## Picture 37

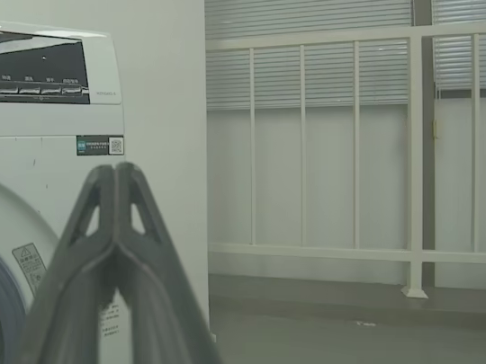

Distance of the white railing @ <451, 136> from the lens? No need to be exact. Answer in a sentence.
From the viewpoint of this photo, the white railing @ <451, 136> is 1.9 metres away.
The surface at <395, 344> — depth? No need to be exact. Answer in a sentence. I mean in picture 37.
Relative to the camera, the surface at <395, 344> sits at a depth of 1.7 metres.
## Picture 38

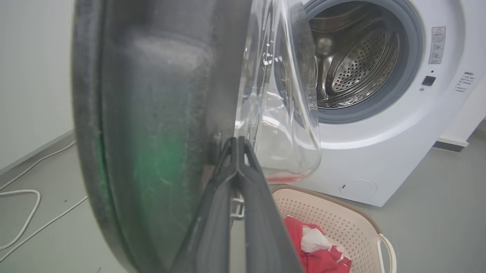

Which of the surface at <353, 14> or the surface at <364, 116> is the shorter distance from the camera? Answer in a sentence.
Comparing how far the surface at <353, 14> and the surface at <364, 116> are from the camera, the nearer is the surface at <364, 116>.
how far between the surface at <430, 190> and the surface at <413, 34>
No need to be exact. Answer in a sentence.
As the crow flies, the surface at <430, 190> to the surface at <413, 34> is 0.8 metres.
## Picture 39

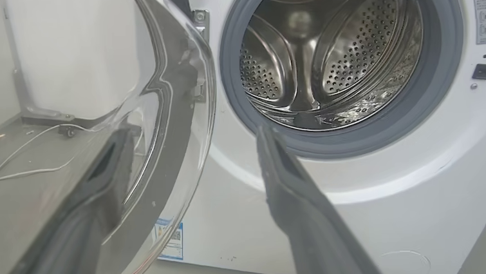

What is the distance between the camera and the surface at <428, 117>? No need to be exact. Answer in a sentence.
From where the picture was taken, the surface at <428, 117> is about 0.5 metres away.
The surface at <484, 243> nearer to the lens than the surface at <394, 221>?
no
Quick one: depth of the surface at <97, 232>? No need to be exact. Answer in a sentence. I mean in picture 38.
The surface at <97, 232> has a depth from the camera of 0.5 metres.
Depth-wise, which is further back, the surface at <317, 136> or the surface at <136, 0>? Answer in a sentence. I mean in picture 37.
Between the surface at <317, 136> and the surface at <136, 0>, the greater distance from the camera belongs to the surface at <317, 136>.
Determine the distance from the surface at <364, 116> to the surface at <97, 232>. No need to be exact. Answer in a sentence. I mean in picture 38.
The distance from the surface at <364, 116> to the surface at <97, 232> is 0.9 metres.
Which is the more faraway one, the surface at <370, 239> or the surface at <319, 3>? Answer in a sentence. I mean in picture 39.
Seen from the camera, of the surface at <370, 239> and the surface at <319, 3> the further one is the surface at <319, 3>.
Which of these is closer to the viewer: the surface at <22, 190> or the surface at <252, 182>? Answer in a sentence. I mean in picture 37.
For the surface at <22, 190> versus the surface at <252, 182>, closer to the camera is the surface at <22, 190>.
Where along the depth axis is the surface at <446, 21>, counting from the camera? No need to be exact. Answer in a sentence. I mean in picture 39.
The estimated depth of the surface at <446, 21> from the camera is 0.4 metres.
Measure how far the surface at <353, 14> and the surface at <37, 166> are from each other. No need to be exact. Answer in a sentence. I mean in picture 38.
The real-world distance between the surface at <353, 14> and the surface at <37, 166> is approximately 1.4 metres.
